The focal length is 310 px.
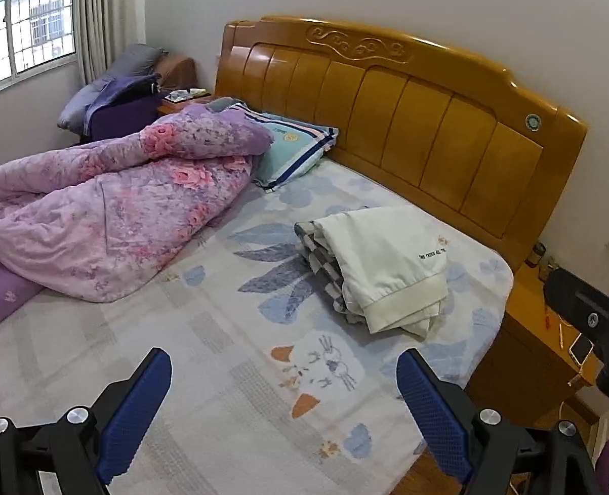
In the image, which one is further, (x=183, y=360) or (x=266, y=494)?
(x=183, y=360)

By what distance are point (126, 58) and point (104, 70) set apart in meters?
0.35

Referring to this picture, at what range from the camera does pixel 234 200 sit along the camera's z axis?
104.0cm

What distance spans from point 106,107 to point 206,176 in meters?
1.47

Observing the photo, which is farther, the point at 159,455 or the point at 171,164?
the point at 171,164

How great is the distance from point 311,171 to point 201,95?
1.26 meters

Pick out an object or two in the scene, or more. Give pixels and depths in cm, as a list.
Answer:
- folded cream garment (384,265): 71.0 cm
- crumpled purple floral quilt (71,235): 67.5 cm
- folded grey checked garment (324,271): 75.3 cm
- striped pillow (294,143): 119.1 cm

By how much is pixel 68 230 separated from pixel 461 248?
3.945 feet

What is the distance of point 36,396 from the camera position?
0.43 meters

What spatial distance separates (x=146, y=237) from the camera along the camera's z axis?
737mm

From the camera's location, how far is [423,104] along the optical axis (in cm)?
95.5

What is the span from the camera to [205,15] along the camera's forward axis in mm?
1657

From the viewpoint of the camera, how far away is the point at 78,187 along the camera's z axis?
769mm

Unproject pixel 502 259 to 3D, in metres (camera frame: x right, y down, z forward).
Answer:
(0.685, 0.030, 0.917)

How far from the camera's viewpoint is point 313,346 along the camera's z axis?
2.171ft

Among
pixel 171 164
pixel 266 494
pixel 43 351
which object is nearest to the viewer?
pixel 266 494

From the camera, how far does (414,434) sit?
52.6cm

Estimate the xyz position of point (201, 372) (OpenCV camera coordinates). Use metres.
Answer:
(-0.207, 0.254, 0.572)
